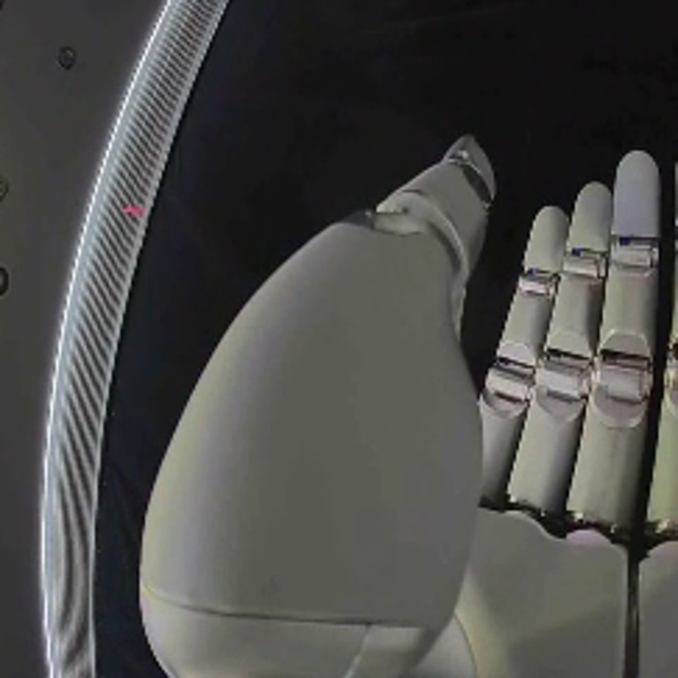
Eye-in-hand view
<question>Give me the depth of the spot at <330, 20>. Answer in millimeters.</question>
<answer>959 millimeters</answer>
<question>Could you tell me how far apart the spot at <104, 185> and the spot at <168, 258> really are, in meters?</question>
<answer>0.353 meters</answer>
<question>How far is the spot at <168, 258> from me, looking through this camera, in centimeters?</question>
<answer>114.0 centimeters</answer>
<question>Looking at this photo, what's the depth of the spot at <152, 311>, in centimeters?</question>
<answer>114.1 centimeters</answer>
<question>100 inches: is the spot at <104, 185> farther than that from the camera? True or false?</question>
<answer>false</answer>
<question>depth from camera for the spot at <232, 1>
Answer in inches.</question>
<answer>52.8 inches</answer>
